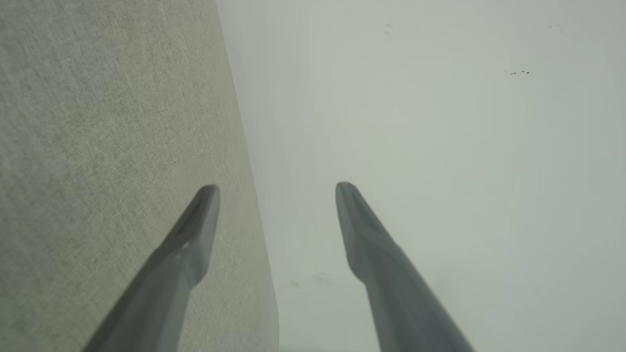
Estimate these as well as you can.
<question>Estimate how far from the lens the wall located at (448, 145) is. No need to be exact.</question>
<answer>Roughly 66 cm from the viewpoint.</answer>
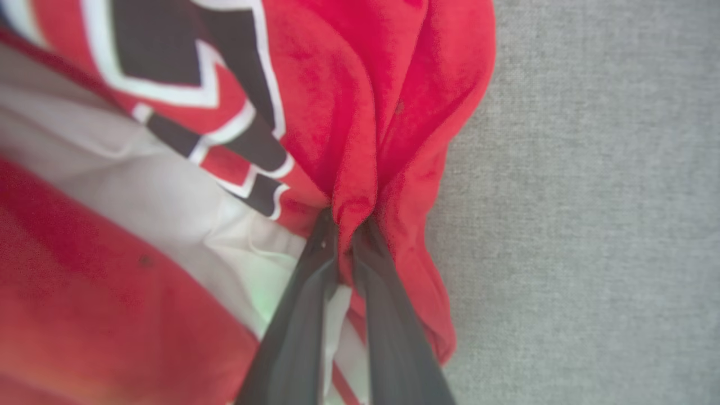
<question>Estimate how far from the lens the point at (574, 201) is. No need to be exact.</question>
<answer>Roughly 8 cm from the viewpoint.</answer>
